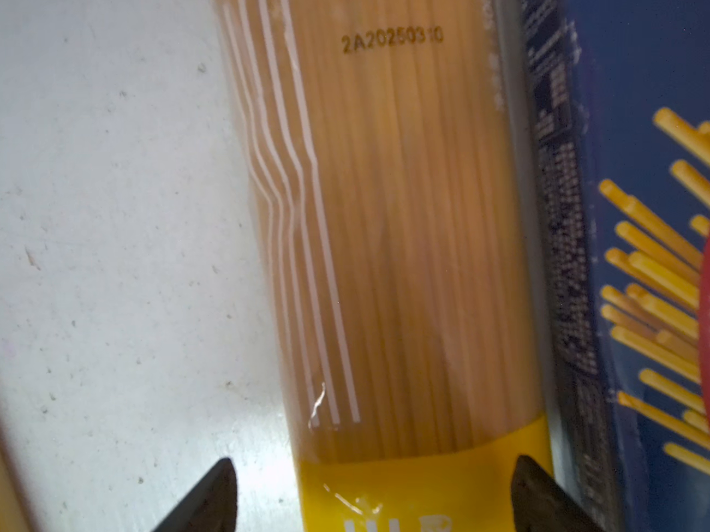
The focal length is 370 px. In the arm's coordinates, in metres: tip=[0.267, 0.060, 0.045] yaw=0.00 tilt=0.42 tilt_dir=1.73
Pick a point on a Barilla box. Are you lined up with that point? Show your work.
Barilla box: at (707, 52)
Where the gripper would land: (376, 470)
Gap right in the image ~ 0.073 m
Gap up in the image ~ 0.096 m
Image right, in the arm's axes = (cos(yaw), sin(yaw)) = (cos(0.00), sin(0.00)) = (1.000, 0.000)
Image up, in the arm's axes = (-sin(yaw), cos(yaw)) = (0.000, 1.000)
Move = gap right * image right + gap up * image up = 0.073 * (1.000, 0.000) + 0.096 * (0.000, 1.000) = (0.073, 0.096) m
Target = tip + move = (0.267, 0.060) + (0.073, 0.096) = (0.340, 0.156) m
Distance to move = sqrt(0.073**2 + 0.096**2) = 0.121 m
Lined up (within 0.02 m)? 0.121 >= 0.02, so no
